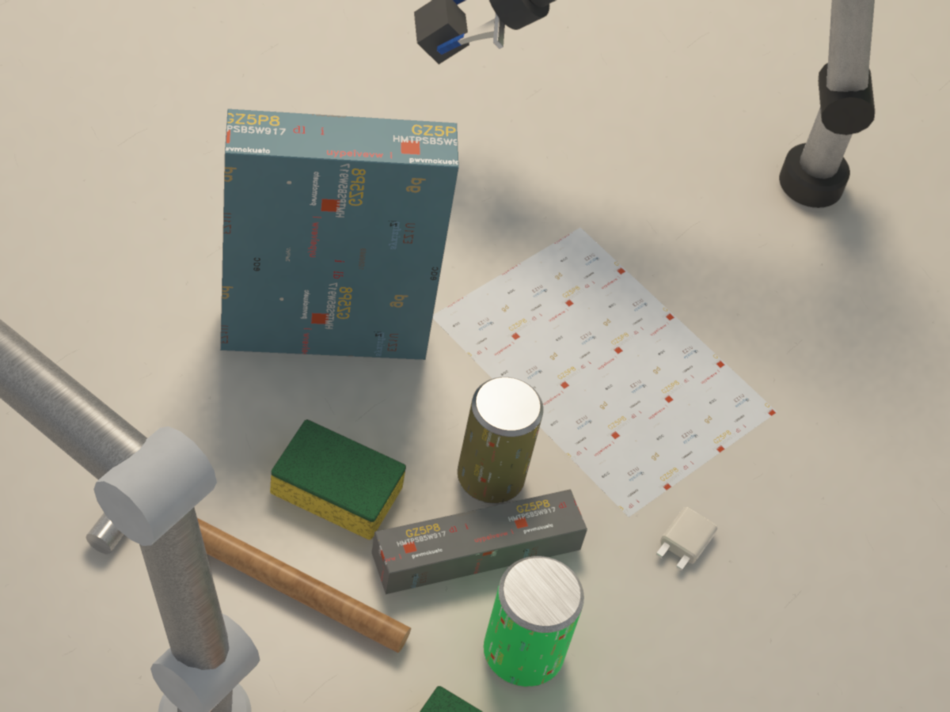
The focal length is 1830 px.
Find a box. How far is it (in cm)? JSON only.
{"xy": [477, 540], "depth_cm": 166.4}
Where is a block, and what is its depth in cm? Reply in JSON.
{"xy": [439, 27], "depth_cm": 185.2}
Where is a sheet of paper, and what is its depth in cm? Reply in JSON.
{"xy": [606, 369], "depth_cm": 185.0}
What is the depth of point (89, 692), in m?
1.57
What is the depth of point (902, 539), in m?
1.77
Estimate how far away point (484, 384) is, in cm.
166.9
